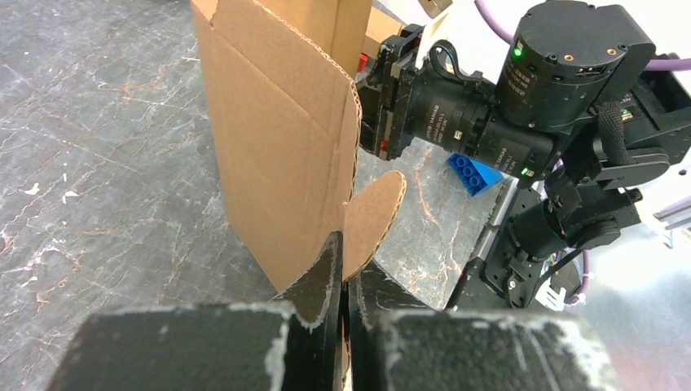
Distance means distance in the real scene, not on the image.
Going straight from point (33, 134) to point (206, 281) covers 199 mm.
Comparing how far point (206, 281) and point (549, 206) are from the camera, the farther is point (549, 206).
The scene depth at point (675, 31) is 486 mm.
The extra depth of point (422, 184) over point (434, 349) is 425 mm.
